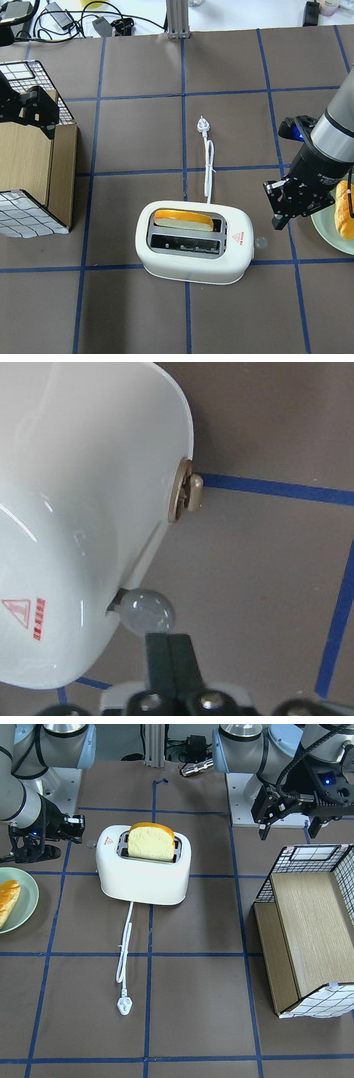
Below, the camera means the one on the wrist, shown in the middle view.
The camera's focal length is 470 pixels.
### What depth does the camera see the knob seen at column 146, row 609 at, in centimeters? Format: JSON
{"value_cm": 19.2}

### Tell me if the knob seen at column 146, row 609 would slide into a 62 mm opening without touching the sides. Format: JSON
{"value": true}

